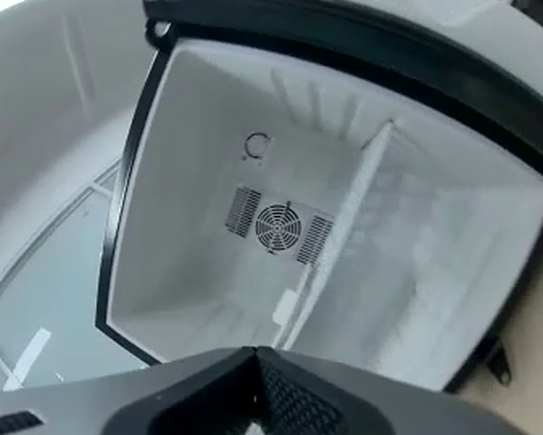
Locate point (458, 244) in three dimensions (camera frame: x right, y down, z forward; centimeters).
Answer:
(26.2, 3.5, 29.6)

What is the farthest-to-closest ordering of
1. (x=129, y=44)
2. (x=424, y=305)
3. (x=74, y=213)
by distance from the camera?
(x=129, y=44)
(x=74, y=213)
(x=424, y=305)

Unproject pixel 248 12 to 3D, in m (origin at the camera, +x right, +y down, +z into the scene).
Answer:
(-0.017, -0.175, 0.173)

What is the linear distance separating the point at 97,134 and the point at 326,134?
2199 mm

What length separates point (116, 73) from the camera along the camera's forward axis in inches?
81.05

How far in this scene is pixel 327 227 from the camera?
0.420 m

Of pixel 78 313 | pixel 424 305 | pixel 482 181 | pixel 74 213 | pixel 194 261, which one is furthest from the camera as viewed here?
pixel 74 213

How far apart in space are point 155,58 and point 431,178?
412 mm

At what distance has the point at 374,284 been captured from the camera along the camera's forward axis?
1.340 ft

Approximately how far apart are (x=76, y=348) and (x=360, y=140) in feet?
4.342

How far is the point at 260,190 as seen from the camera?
17.28 inches

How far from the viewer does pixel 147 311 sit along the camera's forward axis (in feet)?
1.110

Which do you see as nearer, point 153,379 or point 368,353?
point 153,379

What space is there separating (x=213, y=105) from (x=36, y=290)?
1431 millimetres

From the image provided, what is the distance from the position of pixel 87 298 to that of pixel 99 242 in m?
0.336

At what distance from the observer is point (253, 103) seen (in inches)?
13.73

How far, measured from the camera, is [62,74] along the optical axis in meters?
1.688

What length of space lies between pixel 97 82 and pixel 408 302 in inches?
113.87

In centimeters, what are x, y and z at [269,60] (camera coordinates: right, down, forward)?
(0.0, -15.0, 21.1)

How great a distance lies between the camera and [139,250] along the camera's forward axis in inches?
11.89

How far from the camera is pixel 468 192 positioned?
302 mm

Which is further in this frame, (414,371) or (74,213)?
(74,213)

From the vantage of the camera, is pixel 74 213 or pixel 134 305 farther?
pixel 74 213
